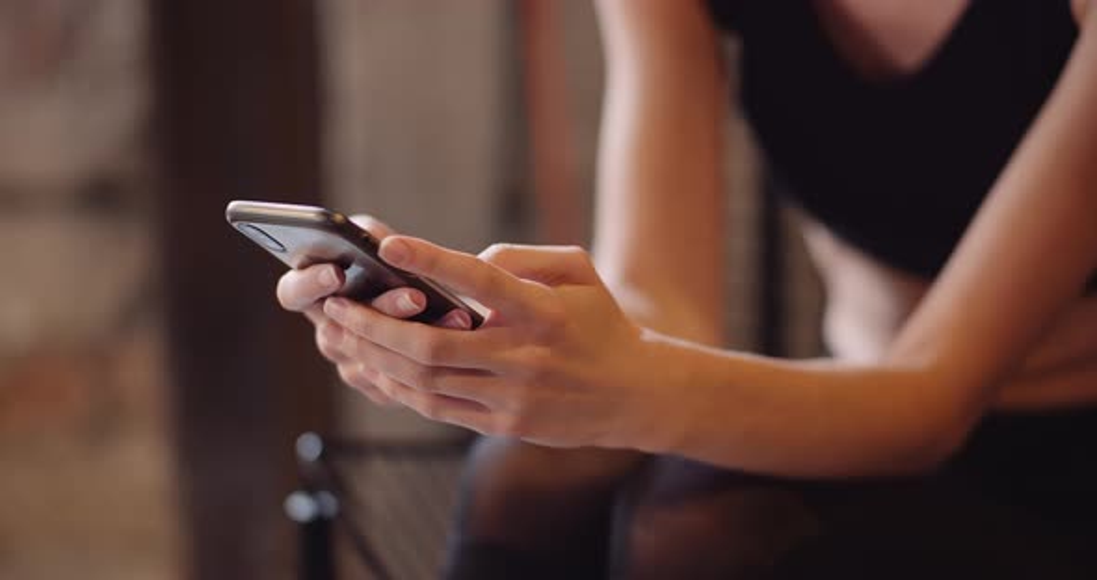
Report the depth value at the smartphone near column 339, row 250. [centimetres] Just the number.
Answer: 75.6
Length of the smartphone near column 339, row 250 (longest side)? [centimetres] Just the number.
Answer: 13.0
